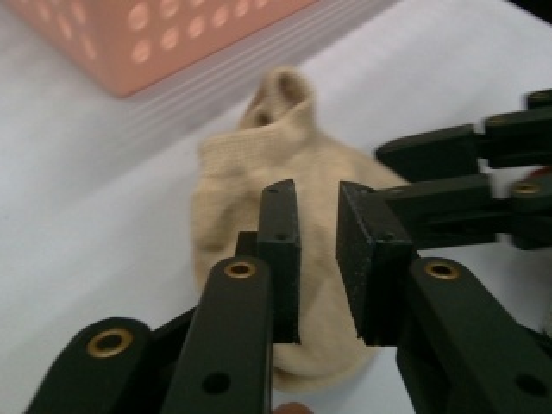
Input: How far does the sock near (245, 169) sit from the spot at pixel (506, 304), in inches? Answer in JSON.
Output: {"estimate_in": 4.9}
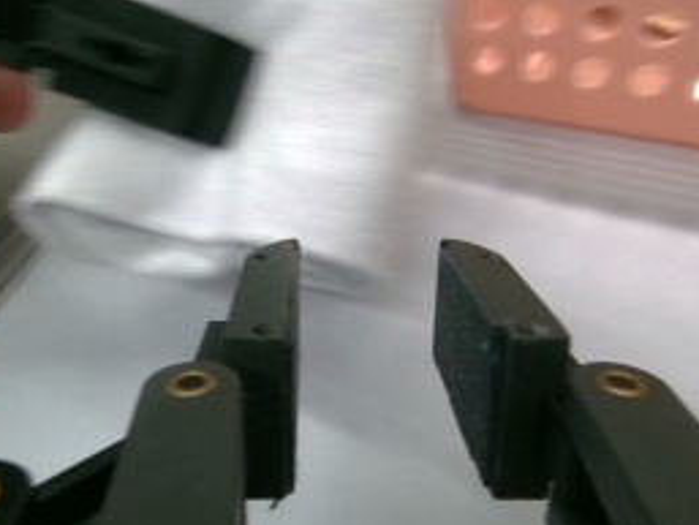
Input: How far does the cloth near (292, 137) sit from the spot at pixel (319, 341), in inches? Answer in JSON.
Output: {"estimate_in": 2.0}
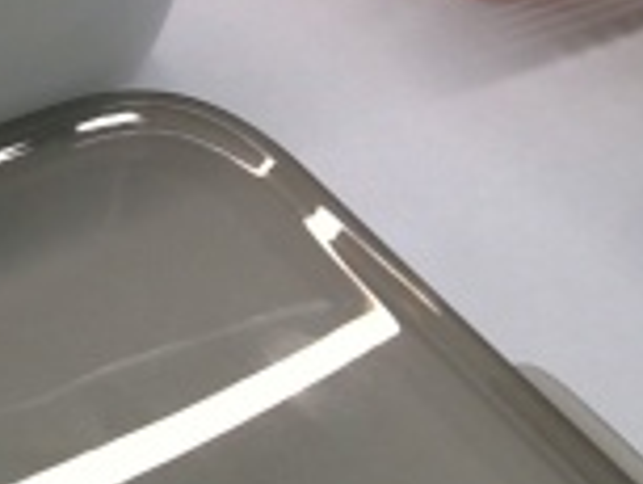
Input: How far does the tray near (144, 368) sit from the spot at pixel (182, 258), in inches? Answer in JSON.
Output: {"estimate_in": 1.0}
